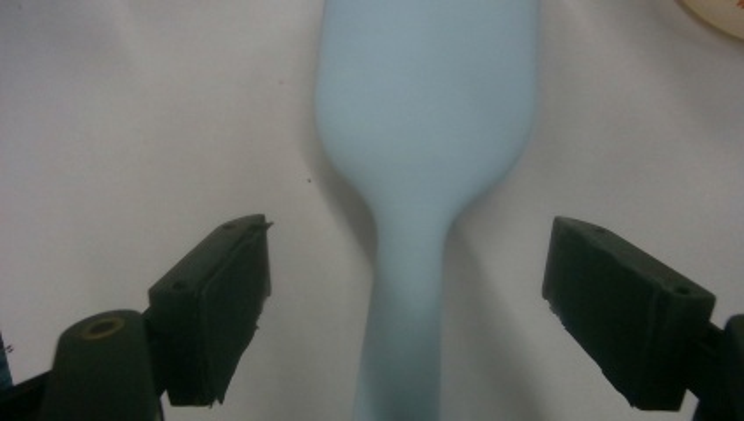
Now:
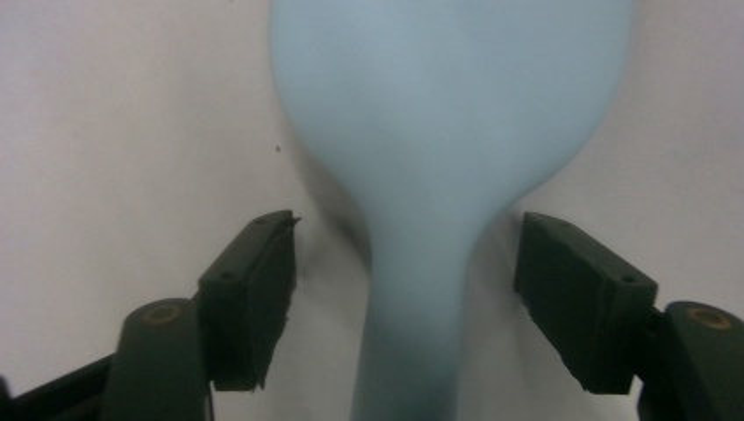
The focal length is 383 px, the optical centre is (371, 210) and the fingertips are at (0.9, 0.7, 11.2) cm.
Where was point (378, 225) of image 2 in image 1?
[383, 216]
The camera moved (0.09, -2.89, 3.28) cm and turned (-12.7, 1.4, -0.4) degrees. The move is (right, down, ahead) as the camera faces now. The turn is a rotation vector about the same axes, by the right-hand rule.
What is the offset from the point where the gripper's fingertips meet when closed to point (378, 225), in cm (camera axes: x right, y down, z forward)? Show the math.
Same point in image 1: (383, 216)
Lens distortion: small
Corrected for the turn = (383, 216) rotated by (12.7, -1.4, 0.4) degrees = (374, 130)
Shift in y = 130 - 225 = -95 px
Pixels from centre = 130 - 210 = -80 px
Depth = (focal length * move down - pixels from centre * move ahead) / shift = (383 * (-2.89) - (-80) * 3.28) / (-95) = (-1106.87 - (-262.4)) / (-95) = -844.47 / (-95) = 8.9 cm
Right of the camera = (x - centre x) * depth / focal length = (378 - 371) * 8.9 / 383 = 0.2 cm
Down from the camera = (y - centre y) * depth / focal length = (225 - 210) * 8.9 / 383 = 0.3 cm
Offset = (right, down, depth) - fingertips = (0.2, 0.3, 8.9) - (0.9, 0.7, 11.2) = (-0.7, -0.4, -2.3) cm
Between the fingers? yes
